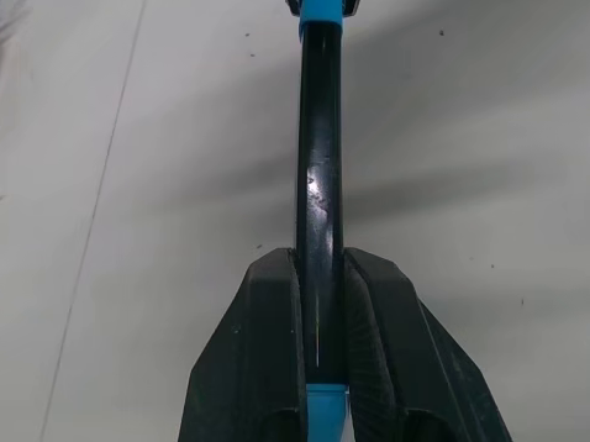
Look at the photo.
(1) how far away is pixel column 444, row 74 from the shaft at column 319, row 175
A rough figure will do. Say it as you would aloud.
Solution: eleven centimetres
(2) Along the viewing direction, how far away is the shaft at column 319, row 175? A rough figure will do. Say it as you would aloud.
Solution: ten centimetres
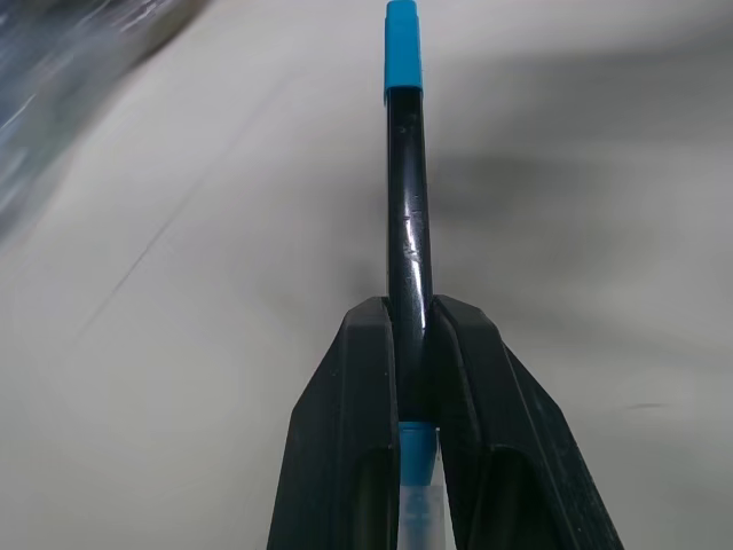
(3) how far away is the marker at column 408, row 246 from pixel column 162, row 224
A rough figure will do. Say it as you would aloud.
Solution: twenty-one centimetres
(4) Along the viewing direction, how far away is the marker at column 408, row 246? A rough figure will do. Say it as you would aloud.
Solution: ten centimetres
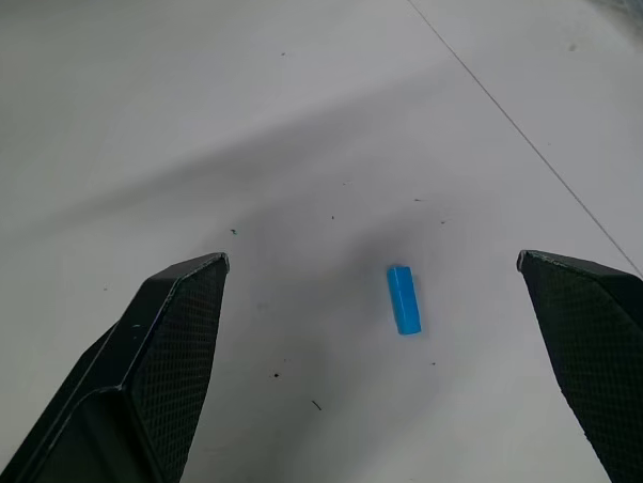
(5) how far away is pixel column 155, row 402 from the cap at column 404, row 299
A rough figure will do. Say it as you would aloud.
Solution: fourteen centimetres
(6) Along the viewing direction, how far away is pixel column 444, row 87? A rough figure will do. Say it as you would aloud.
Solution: twenty-nine centimetres
